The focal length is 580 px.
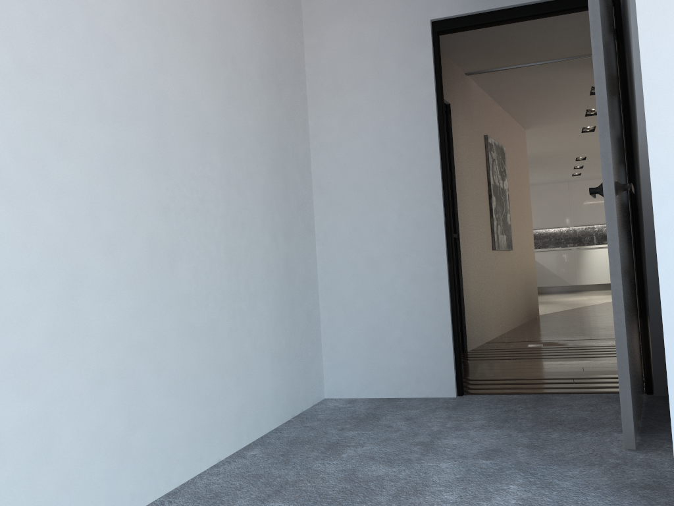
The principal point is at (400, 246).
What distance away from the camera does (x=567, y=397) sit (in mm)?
2978

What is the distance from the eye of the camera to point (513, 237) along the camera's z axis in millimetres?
6664

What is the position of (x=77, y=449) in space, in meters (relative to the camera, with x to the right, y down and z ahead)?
(-0.91, 0.57, 1.63)

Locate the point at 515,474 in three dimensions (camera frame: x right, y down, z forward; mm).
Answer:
(381, 759, 1935)

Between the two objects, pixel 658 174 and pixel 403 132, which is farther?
pixel 403 132

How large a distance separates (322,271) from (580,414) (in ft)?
5.23

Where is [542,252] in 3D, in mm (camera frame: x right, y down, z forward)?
(3201, 107, 13051)

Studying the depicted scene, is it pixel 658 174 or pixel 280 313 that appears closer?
pixel 658 174

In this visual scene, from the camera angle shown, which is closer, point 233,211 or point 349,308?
point 233,211

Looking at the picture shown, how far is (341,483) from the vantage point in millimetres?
1953

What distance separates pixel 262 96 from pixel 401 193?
2.97 feet

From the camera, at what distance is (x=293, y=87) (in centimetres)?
324

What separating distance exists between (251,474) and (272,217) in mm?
1243

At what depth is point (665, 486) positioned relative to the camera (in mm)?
1755

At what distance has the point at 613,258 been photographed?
2.13 metres

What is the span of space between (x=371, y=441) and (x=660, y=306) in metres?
1.41

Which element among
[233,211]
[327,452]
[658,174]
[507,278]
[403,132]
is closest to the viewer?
[658,174]

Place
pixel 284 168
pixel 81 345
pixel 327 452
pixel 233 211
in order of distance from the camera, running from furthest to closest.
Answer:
pixel 284 168, pixel 233 211, pixel 327 452, pixel 81 345

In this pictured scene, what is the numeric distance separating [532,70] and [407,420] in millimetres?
3851

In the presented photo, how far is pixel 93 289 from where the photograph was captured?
173 cm

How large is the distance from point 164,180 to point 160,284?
0.38 meters

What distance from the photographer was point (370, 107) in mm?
3312

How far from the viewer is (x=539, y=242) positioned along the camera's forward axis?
13.7 metres
